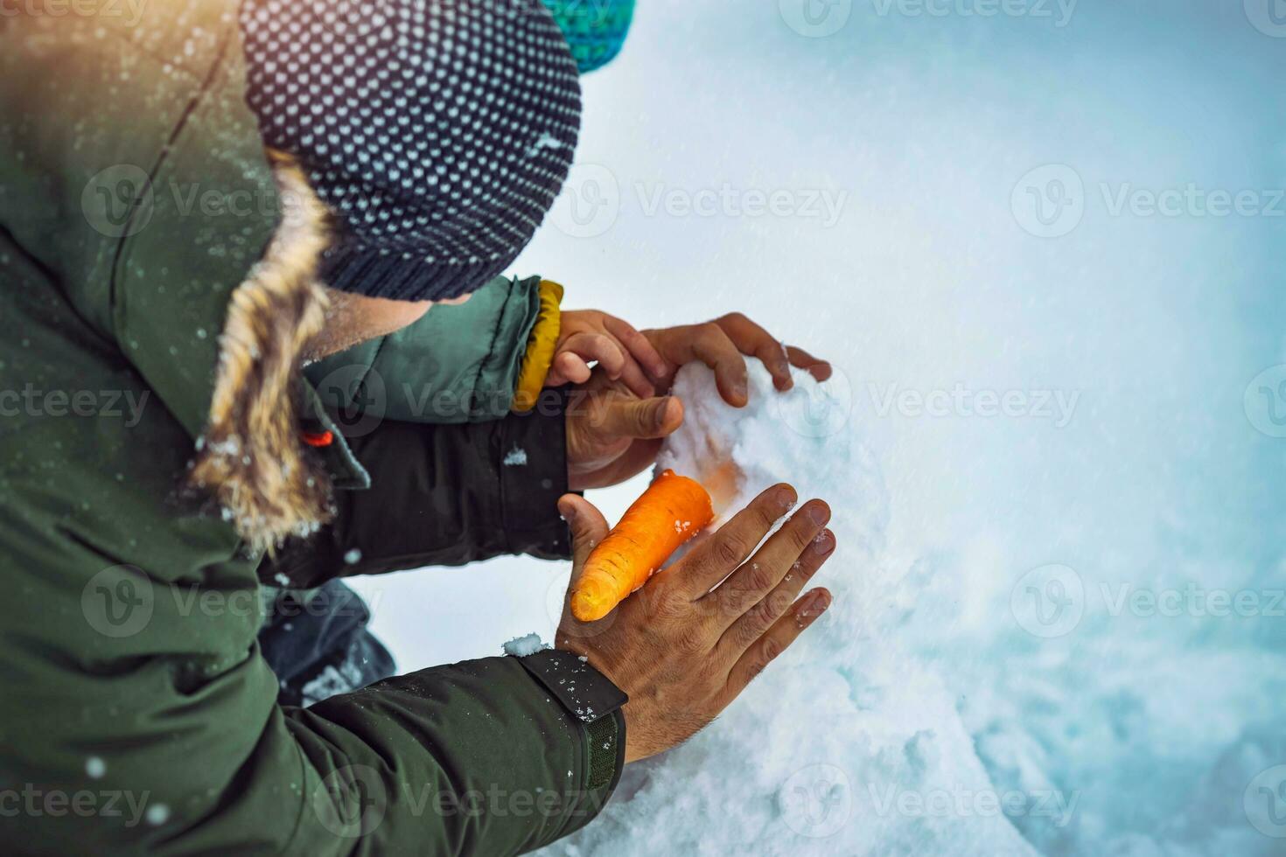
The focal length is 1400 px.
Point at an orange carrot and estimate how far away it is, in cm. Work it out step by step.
Position in the image: (640, 544)
Edge pixels: (574, 616), (697, 484)
Span in the image = sqrt((697 - 574)^2 + (616 - 484)^2) = 180 px
True span: about 13.7 cm
Depth = focal length * true span / span in the image = 1400 * 13.7 / 180 = 106.6 cm
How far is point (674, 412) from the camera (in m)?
1.162
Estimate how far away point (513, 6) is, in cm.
84.8
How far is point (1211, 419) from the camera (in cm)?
154.2
